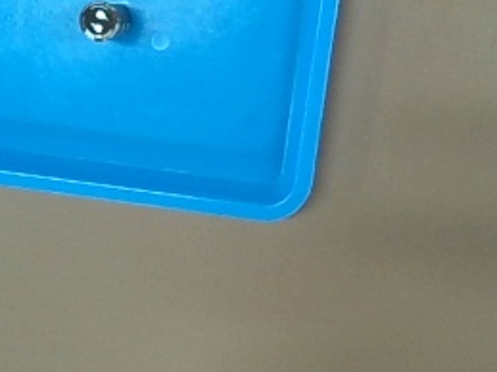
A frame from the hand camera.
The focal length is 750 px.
<question>How far does the blue tray at column 315, row 62 lie from the point of view of this shot (m)?</question>
<answer>0.58 m</answer>
<question>distance from camera to the point at column 285, row 338 (m)?</question>
<answer>0.66 m</answer>
<question>I'd like to know the distance between the blue tray at column 315, row 62 and the point at column 398, row 165. Use m.</question>
<answer>0.12 m</answer>
<question>the depth at the point at column 409, row 265 (m)?</question>
<answer>0.64 m</answer>
